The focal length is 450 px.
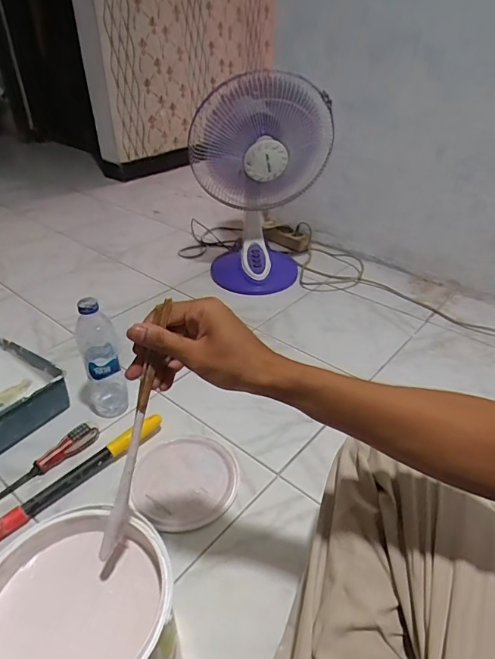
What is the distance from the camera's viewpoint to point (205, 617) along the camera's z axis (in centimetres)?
56.5

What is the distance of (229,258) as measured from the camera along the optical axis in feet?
4.488

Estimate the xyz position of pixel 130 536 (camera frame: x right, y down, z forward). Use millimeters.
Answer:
(-128, 227, 492)

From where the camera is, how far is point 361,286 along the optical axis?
49.82 inches

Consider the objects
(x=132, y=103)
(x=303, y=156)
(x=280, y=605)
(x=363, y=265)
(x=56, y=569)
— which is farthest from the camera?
(x=132, y=103)

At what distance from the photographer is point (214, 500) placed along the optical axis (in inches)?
27.56

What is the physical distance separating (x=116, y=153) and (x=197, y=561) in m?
1.949

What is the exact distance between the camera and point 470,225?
1178mm

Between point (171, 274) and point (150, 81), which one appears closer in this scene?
point (171, 274)

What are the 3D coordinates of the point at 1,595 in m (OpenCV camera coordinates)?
(-0.240, 0.261, 0.439)

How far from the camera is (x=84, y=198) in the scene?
189.3 centimetres

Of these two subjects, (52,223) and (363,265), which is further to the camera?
(52,223)

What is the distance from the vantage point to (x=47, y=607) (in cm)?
44.2

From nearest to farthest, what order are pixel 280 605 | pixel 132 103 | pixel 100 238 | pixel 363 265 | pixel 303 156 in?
pixel 280 605
pixel 303 156
pixel 363 265
pixel 100 238
pixel 132 103

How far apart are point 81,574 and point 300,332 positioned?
2.357ft

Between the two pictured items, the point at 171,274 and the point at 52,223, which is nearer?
the point at 171,274

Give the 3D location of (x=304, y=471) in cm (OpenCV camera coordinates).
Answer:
(9.5, 23.5, 74.2)

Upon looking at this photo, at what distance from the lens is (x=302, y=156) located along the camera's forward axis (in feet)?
3.835

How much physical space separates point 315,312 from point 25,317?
0.742 metres

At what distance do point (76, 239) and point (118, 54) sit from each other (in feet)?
2.881

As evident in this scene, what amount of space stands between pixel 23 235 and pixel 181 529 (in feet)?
4.335

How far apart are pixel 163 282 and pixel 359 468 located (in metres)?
0.935

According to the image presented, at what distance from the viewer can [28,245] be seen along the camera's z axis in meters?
1.531
